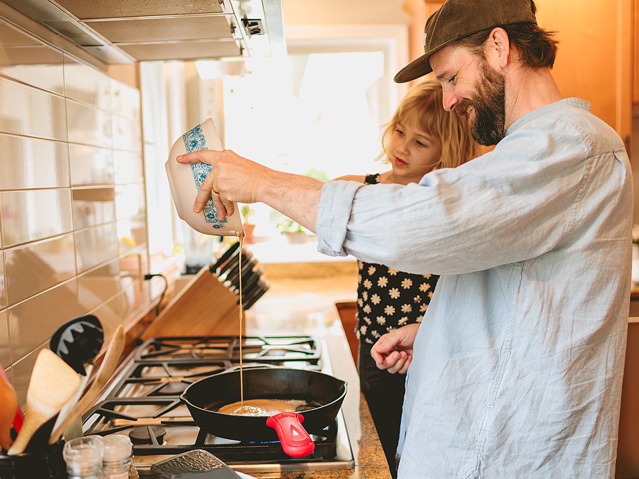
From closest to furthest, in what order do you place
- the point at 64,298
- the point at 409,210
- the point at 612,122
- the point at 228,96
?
the point at 409,210 → the point at 64,298 → the point at 612,122 → the point at 228,96

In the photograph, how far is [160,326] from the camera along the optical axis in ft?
5.43

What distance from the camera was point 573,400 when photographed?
78 cm

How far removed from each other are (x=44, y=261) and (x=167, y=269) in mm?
1231

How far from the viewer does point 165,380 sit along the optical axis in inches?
51.4

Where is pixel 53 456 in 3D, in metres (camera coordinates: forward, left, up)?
(0.62, 0.29, -0.24)

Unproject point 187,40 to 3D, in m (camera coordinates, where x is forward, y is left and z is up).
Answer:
(1.27, 0.30, 0.45)

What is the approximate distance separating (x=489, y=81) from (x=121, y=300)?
46.1 inches

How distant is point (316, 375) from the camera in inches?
45.1

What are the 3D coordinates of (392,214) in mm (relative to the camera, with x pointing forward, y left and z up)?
(703, -90, 31)

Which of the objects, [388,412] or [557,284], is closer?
[557,284]

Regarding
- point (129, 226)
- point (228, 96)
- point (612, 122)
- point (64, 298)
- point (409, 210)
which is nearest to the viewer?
point (409, 210)

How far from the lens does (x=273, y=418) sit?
87cm

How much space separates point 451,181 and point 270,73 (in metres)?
2.56

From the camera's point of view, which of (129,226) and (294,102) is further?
(294,102)

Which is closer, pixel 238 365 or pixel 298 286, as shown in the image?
pixel 238 365

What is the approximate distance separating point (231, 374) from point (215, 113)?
2066 millimetres

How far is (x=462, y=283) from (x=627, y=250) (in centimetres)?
23

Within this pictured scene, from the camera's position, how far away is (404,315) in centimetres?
156

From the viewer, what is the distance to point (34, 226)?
1043 mm

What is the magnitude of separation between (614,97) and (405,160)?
4.91ft

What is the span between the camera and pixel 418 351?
94 cm

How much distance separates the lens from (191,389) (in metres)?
1.05
